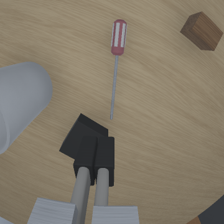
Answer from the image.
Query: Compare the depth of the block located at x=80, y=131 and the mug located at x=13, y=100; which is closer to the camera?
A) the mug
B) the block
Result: A
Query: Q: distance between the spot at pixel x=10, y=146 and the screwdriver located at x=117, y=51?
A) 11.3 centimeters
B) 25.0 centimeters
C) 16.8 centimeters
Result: B
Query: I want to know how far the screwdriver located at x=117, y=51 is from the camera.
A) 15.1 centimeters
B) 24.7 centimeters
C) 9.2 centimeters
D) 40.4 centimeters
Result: A
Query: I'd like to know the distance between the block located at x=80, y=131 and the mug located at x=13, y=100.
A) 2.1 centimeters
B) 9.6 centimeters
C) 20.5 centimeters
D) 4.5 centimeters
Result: B
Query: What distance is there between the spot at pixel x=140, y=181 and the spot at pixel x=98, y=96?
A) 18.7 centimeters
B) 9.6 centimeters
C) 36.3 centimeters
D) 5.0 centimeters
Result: A
